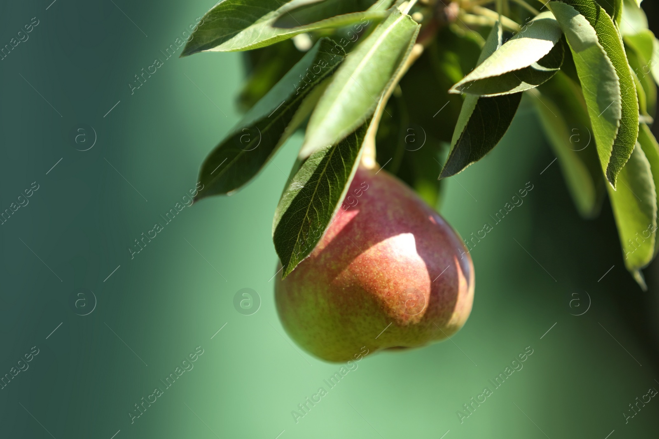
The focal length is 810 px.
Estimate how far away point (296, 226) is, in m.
0.245
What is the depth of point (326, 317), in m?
0.271
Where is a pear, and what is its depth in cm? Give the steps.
Location: (377, 275)
Edge pixels: (293, 338), (449, 226)
Size in pixels = √((449 - 293)² + (338 - 226)²) = 192 px
Actual size ≈ 6.6 cm
Distance from the camera = focal length · actual size / size in pixels = 810 · 6.6 / 192 = 27.8 cm
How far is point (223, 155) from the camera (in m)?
0.279
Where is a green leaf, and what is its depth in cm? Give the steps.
Location: (269, 122)
Edge pixels: (200, 197), (333, 43)
Size in pixels = √((333 - 200)² + (197 - 43)²) = 203 px
Actual size ≈ 7.0 cm
Distance from the camera = focal length · actual size / size in pixels = 810 · 7.0 / 203 = 27.9 cm
